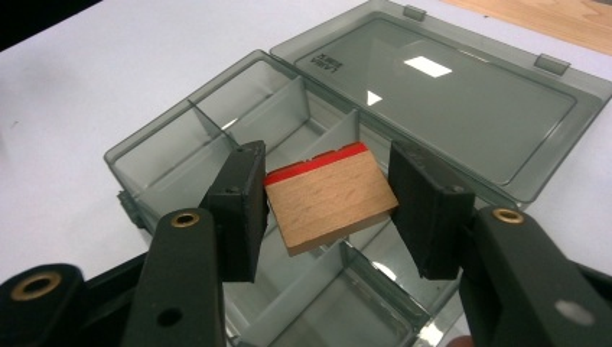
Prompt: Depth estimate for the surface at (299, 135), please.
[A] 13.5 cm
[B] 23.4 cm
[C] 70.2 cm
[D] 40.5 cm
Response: B

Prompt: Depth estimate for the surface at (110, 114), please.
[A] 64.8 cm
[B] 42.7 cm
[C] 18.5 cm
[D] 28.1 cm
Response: D

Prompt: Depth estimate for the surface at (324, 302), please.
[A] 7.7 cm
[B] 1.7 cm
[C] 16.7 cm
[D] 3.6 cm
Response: C

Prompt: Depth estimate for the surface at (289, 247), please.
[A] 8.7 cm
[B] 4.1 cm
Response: A

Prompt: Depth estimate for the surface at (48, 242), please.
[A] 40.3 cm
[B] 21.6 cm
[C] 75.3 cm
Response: B

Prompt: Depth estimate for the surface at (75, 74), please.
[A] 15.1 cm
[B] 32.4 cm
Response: B

